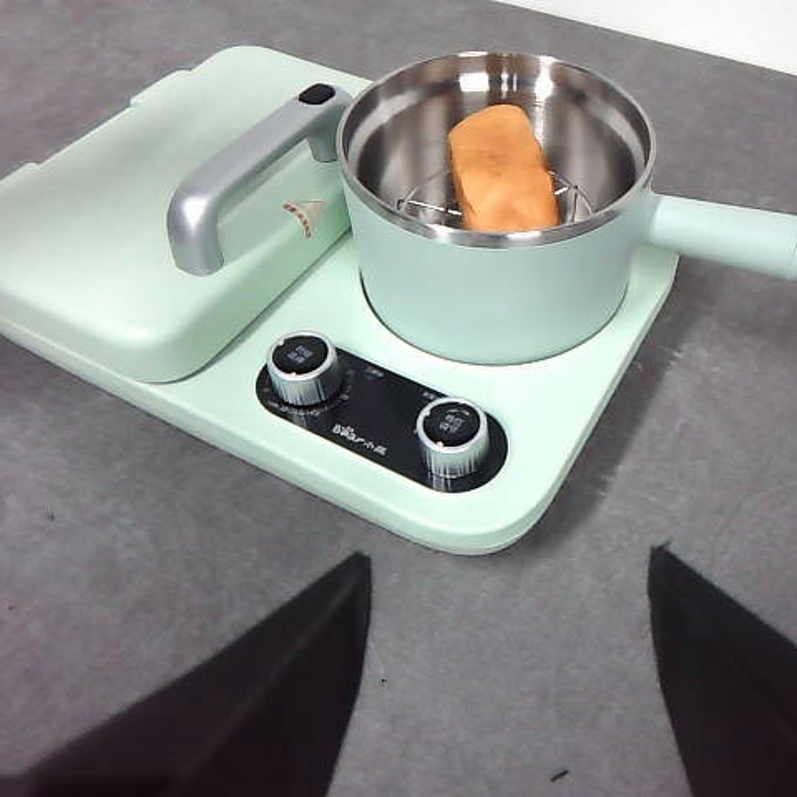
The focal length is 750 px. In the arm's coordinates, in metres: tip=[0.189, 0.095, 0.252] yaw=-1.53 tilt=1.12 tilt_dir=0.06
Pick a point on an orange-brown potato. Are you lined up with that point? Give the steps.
Orange-brown potato: at (498, 171)
Going straight down, the gripper lands: below the image
Error right in the image ≈ -0.009 m
Error up in the image ≈ 0.262 m
Image right, in the arm's axes = (cos(yaw), sin(yaw)) = (cos(-1.53), sin(-1.53)) = (0.041, -0.999)
Image up, in the arm's axes = (-sin(yaw), cos(yaw)) = (0.999, 0.041)
Move = error right × image right + error up × image up = -0.009 × (0.041, -0.999) + 0.262 × (0.999, 0.041) = (0.261, 0.020) m
Target = tip + move = (0.189, 0.095) + (0.261, 0.020) = (0.450, 0.115) m
Length of the move = √(0.261² + 0.020²) = 0.262 m
Lined up (within 0.02 m)? 0.262 ≥ 0.02, so no
